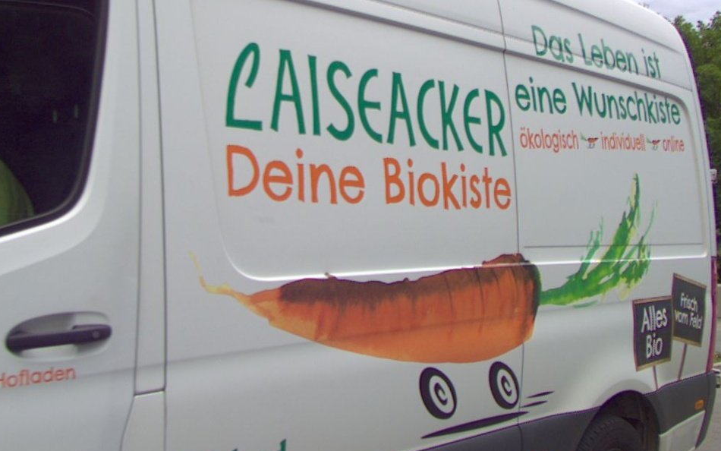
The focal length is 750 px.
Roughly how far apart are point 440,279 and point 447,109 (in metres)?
0.57

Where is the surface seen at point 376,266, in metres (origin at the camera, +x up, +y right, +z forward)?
(-0.12, 0.04, 2.23)

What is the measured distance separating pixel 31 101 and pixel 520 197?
1.84 metres

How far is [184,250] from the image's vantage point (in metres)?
1.69

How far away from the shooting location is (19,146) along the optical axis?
5.81ft

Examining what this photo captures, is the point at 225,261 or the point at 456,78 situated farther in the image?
the point at 456,78

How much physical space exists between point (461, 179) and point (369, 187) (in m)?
0.49

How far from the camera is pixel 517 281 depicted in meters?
2.87

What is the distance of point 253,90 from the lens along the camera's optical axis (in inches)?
76.1

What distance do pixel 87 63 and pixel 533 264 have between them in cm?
186

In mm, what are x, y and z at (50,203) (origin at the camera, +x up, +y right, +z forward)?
(45, -665, 1548)

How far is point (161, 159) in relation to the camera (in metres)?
1.87

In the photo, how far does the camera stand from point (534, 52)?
3.10 meters

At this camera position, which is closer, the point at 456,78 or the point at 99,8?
the point at 99,8

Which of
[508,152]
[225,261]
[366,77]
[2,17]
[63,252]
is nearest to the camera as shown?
[63,252]

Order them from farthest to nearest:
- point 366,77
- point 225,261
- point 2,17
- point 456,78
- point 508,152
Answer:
point 508,152 → point 456,78 → point 366,77 → point 225,261 → point 2,17

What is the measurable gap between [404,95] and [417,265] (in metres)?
0.53

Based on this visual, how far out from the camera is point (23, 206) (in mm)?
1606

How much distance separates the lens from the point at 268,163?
197 centimetres

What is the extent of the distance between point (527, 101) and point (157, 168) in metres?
1.78

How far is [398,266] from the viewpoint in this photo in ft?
7.35

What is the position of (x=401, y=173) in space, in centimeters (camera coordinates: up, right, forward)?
(16, 13, 243)

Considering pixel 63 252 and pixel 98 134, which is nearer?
pixel 63 252
